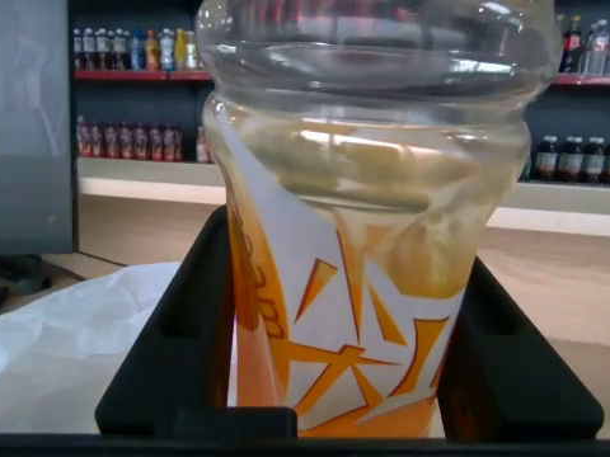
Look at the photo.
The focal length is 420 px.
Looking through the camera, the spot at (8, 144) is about thirty-nine centimetres away.
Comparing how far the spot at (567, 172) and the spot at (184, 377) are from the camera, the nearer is the spot at (184, 377).
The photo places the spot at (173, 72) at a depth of one hundred forty-seven centimetres.
